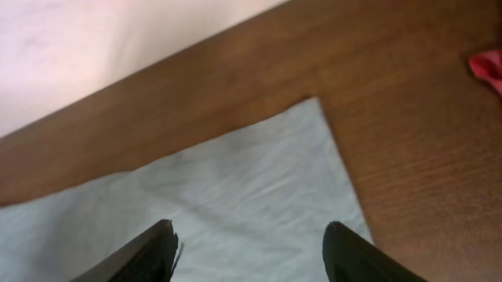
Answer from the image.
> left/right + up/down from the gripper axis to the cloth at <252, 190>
0.003 m right / 0.079 m down
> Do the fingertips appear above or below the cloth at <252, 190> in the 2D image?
below
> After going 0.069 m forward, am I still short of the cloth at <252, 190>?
yes
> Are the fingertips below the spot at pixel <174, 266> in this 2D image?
no
